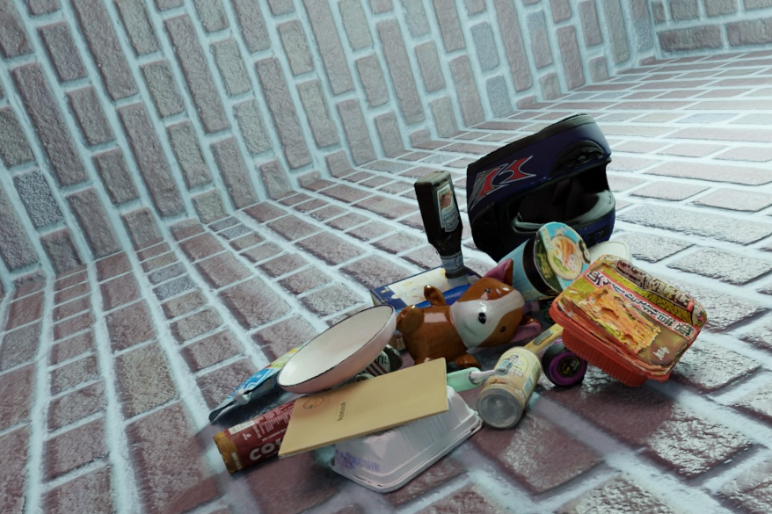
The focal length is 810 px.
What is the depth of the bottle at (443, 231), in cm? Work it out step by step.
Edge pixels: (430, 173), (455, 278)
Actual size ≈ 18.1 cm
Apparent size = sqrt((455 - 430)^2 + (278 - 173)^2) = 108 px
Depth = focal length * actual size / apparent size = 810 * 18.1 / 108 = 135.8 cm
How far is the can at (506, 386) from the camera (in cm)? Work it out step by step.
Edge pixels: (526, 348), (490, 426)
Actual size ≈ 10.9 cm
Apparent size = sqrt((526 - 490)^2 + (426 - 348)^2) = 86 px
Depth = focal length * actual size / apparent size = 810 * 10.9 / 86 = 102.7 cm
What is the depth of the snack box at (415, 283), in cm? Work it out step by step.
Edge pixels: (370, 291), (481, 275)
Actual size ≈ 19.9 cm
Apparent size = sqrt((481 - 370)^2 + (291 - 275)^2) = 112 px
Depth = focal length * actual size / apparent size = 810 * 19.9 / 112 = 143.9 cm
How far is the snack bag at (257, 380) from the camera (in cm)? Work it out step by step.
Edge pixels: (209, 417), (302, 346)
Actual size ≈ 18.4 cm
Apparent size = sqrt((302 - 209)^2 + (417 - 346)^2) = 117 px
Depth = focal length * actual size / apparent size = 810 * 18.4 / 117 = 127.4 cm
